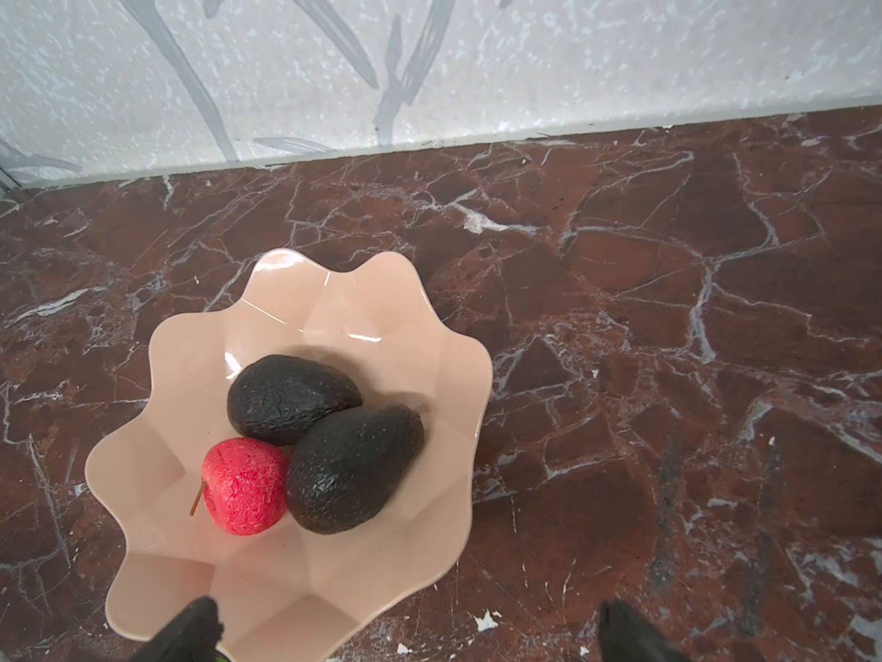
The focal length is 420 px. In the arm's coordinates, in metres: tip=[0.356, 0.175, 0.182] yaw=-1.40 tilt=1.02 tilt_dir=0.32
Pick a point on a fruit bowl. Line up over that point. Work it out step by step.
Fruit bowl: at (299, 587)
Going straight down, the gripper lands at: (471, 633)
Gap right in the picture: about -0.096 m
Gap up in the picture: about 0.023 m
Picture right, in the arm's axes = (cos(yaw), sin(yaw)) = (cos(-1.40), sin(-1.40)) = (0.170, -0.985)
Picture up, in the arm's axes = (-sin(yaw), cos(yaw)) = (0.985, 0.170)
Move = gap right * picture right + gap up * picture up = -0.096 * (0.170, -0.985) + 0.023 * (0.985, 0.170) = (0.006, 0.098) m
Target = tip + move = (0.356, 0.175) + (0.006, 0.098) = (0.362, 0.273) m
Distance to move = sqrt(0.006^2 + 0.098^2) = 0.098 m
Lined up to begin with (within 0.02 m)? 0.098 >= 0.02, so no
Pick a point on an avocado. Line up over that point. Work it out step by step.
Avocado: at (353, 457)
Going straight down, the gripper lands at: (471, 633)
Gap right in the picture: about -0.052 m
Gap up in the picture: about 0.079 m
Picture right, in the arm's axes = (cos(yaw), sin(yaw)) = (cos(-1.40), sin(-1.40)) = (0.170, -0.985)
Picture up, in the arm's axes = (-sin(yaw), cos(yaw)) = (0.985, 0.170)
Move = gap right * picture right + gap up * picture up = -0.052 * (0.170, -0.985) + 0.079 * (0.985, 0.170) = (0.069, 0.065) m
Target = tip + move = (0.356, 0.175) + (0.069, 0.065) = (0.425, 0.240) m
Distance to move = sqrt(0.069^2 + 0.065^2) = 0.095 m
Lined up to begin with (within 0.02 m)? 0.095 >= 0.02, so no
